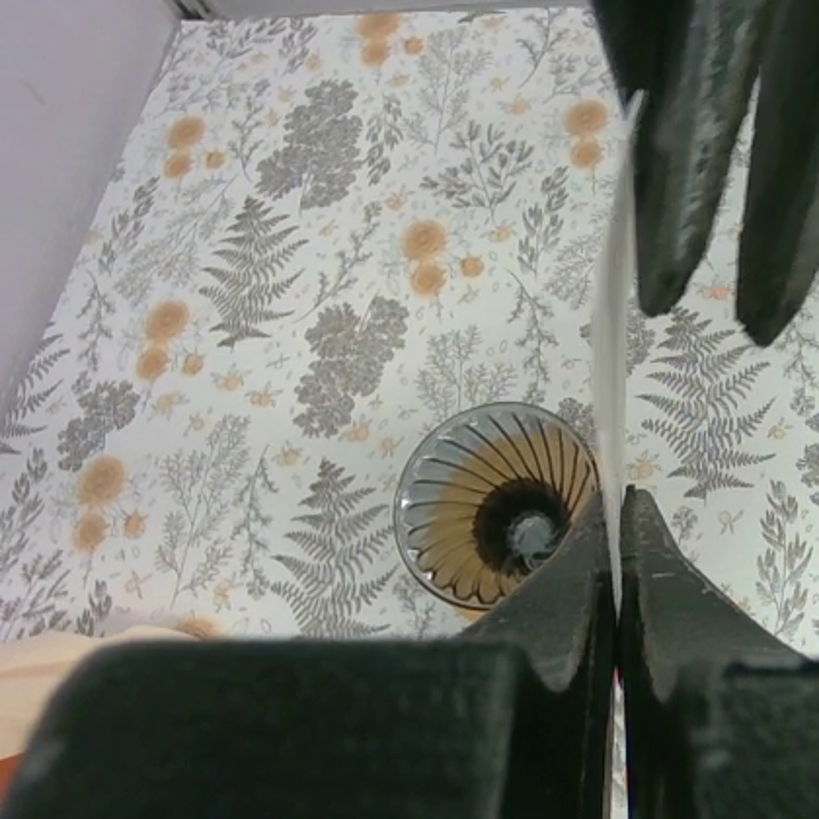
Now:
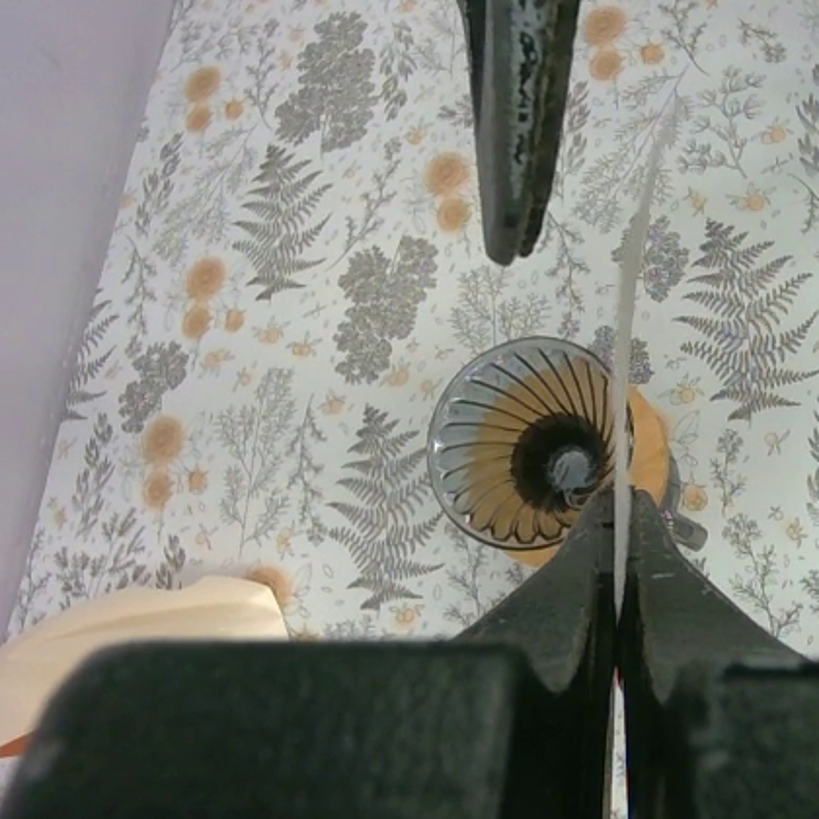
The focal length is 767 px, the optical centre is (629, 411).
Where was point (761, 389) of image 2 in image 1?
[717, 468]
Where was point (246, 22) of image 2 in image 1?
[237, 79]
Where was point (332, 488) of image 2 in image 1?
[279, 541]
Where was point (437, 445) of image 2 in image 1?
[405, 501]
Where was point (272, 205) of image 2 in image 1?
[244, 255]
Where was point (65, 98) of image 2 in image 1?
[43, 132]
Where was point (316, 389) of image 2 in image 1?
[272, 439]
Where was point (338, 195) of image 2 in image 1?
[313, 251]
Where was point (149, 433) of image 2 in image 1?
[87, 473]
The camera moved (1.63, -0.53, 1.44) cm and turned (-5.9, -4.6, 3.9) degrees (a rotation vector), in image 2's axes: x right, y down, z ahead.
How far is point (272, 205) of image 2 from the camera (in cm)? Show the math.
Same point in image 1: (244, 255)
Lens distortion: small
With the camera's turn undone = (244, 255) rotated by (5.9, 4.6, -3.9) degrees = (298, 203)
Parallax in x = 298 - 272 = 26 px
Pixels from centre = 298 - 629 = -331 px
Depth = (focal length * move right - pixels from centre * move ahead) / parallax = (767 * 1.63 - (-331) * 1.44) / 26 = (1250.21 - (-476.64)) / 26 = 1726.85 / 26 = 66.4 cm
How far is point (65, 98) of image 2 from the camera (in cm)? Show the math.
Same point in image 1: (43, 132)
Lens distortion: too large to triangulate
Depth by eye ~ 68.6 cm
